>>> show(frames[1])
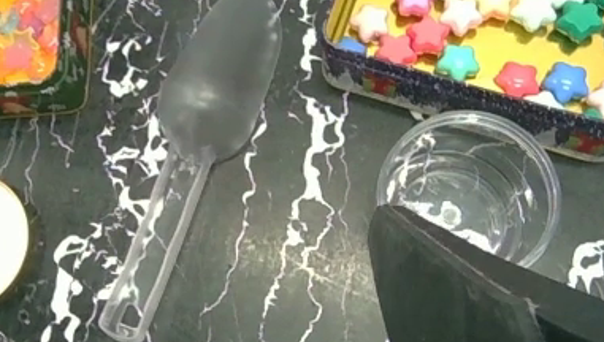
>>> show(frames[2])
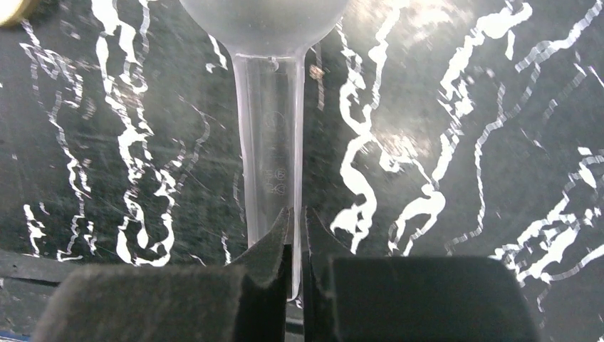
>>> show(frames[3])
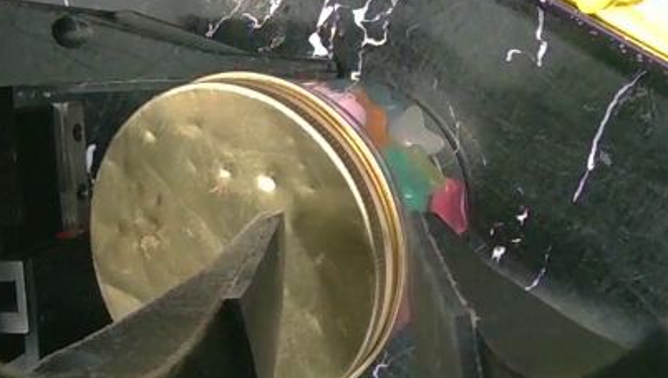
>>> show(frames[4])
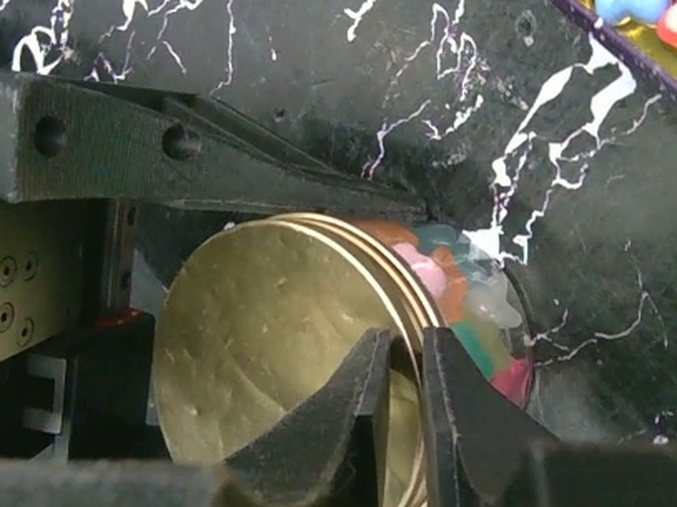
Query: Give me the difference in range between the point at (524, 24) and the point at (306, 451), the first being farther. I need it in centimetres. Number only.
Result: 11.1
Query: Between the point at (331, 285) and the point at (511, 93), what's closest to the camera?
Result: point at (331, 285)
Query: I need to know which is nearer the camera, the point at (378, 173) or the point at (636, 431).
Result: point at (636, 431)
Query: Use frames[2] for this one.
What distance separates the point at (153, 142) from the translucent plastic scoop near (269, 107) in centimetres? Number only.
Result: 7.6
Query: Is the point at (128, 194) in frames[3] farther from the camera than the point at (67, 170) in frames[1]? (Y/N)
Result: N
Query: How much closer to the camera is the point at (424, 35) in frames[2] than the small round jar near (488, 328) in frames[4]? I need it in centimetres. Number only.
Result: 3.2
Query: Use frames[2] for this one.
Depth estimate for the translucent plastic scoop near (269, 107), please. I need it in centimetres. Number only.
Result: 16.4
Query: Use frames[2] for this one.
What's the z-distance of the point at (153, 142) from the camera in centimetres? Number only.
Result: 18.3
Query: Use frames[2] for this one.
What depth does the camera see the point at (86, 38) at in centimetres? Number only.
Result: 16.3
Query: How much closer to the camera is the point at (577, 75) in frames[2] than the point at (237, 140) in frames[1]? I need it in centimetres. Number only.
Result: 25.2
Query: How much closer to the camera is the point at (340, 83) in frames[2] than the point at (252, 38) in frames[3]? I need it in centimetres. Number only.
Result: 7.5
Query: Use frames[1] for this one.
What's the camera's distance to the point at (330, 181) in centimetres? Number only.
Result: 41.2
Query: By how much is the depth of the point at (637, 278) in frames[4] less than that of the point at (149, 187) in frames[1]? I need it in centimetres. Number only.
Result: 23.1
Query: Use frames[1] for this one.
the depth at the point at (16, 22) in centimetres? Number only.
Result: 42.8
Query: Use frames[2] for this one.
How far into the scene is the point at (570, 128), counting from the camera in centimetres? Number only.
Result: 16.2
